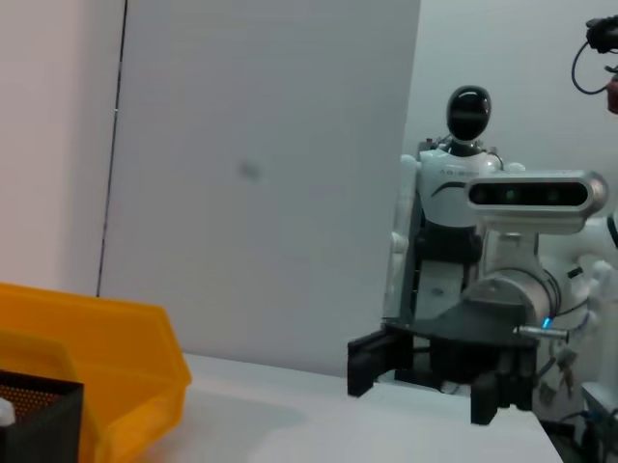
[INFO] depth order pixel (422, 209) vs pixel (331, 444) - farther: pixel (422, 209)
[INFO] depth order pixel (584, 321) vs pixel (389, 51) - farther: pixel (584, 321)
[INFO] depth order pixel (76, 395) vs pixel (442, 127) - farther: pixel (442, 127)
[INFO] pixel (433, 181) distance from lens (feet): 7.4
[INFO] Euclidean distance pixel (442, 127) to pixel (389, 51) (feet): 6.1
